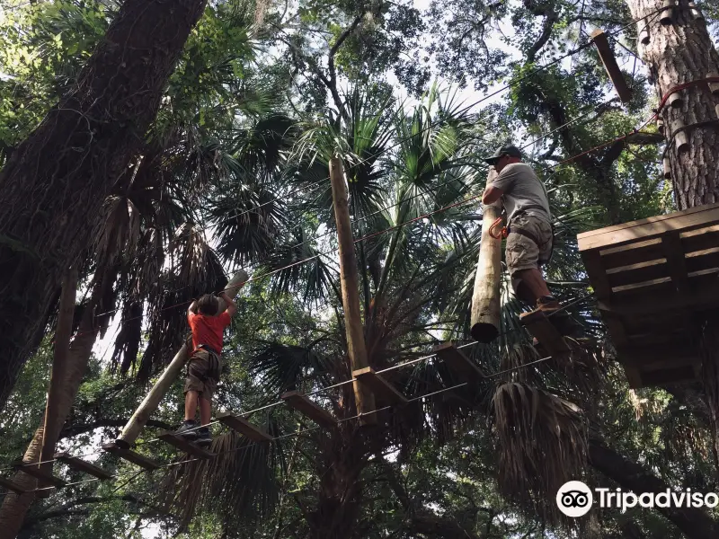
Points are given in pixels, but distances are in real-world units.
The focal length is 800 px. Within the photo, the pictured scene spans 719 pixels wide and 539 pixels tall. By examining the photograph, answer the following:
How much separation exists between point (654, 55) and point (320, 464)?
15.8 ft

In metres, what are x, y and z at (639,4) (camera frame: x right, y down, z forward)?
(2.46, -2.32, 7.05)

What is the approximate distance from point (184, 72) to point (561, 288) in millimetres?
4259

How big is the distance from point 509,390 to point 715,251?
9.73ft

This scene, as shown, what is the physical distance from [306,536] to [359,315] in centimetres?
386

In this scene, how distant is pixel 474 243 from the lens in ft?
28.6

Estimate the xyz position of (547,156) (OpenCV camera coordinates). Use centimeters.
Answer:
(325, -195, 1387)

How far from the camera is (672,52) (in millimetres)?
6451

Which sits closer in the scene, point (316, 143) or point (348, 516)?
point (348, 516)

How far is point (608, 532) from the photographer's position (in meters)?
13.4

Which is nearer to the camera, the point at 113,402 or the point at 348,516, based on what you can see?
the point at 348,516

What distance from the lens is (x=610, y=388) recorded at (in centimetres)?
848

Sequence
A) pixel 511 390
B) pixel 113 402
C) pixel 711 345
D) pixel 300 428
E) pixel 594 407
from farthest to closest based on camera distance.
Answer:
pixel 113 402 → pixel 300 428 → pixel 594 407 → pixel 511 390 → pixel 711 345

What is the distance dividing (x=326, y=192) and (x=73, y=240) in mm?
5315

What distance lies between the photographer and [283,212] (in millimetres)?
10501

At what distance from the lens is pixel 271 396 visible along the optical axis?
958 centimetres

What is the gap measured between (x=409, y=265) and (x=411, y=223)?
527 millimetres

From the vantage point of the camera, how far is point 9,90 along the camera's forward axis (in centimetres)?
671

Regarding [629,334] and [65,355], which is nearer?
[629,334]

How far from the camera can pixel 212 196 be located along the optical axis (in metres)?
10.5

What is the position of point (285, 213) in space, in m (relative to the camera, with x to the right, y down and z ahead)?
(-0.97, -0.74, 10.52)

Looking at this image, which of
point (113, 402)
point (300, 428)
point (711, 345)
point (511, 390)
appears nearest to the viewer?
point (711, 345)

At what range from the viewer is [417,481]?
43.9ft
